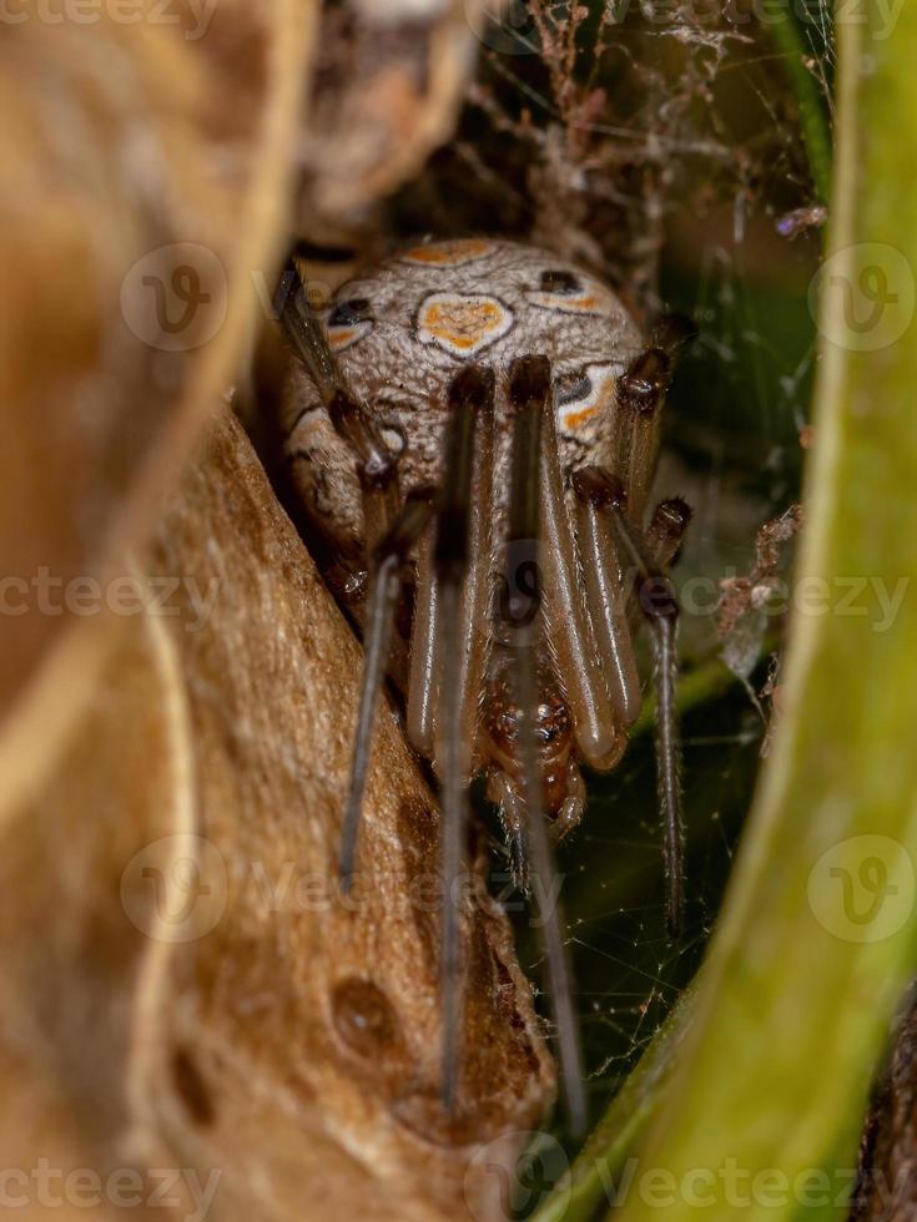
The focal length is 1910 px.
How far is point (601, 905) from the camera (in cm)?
4.0
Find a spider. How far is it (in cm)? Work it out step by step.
Location: (492, 544)
Opposite edges: (448, 245), (579, 1124)
Span in pixels = √((579 − 448)² + (1124 − 245)²) = 889 px
Physical span ≈ 1.9 cm
Distance from the camera = focal length × physical span ÷ span in pixels = 1910 × 1.9 ÷ 889 = 4.1 cm
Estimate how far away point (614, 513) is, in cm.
4.0
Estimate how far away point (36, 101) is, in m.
0.03
